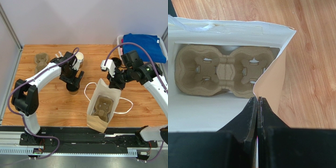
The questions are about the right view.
From where the picture was taken, the pulp carrier seen at (223, 71) is about 370 mm away.
From where the picture was taken, point (329, 35) is about 378 mm away.
The straight-line distance between the pulp carrier seen at (223, 71) and point (228, 116) is 101 mm.
From point (329, 35) to point (207, 9) it is 283 mm.
The range from the camera to point (324, 77) is 394 mm.
From the viewpoint of this photo, point (207, 9) is 385 mm away.
Of point (228, 116) and point (323, 72), the one nearer the lens is point (228, 116).
